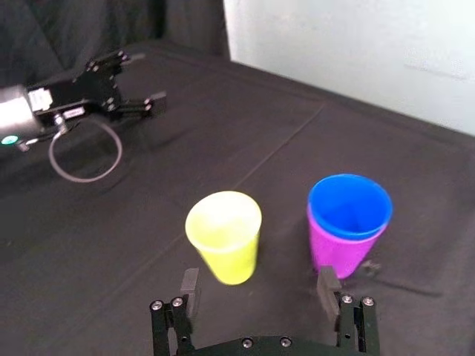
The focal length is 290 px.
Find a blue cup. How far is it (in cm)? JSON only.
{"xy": [350, 205], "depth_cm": 28.0}
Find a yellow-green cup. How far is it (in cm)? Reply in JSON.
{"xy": [223, 222], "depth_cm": 28.8}
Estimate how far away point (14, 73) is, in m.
0.663
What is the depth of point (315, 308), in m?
0.273
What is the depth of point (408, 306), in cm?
26.6
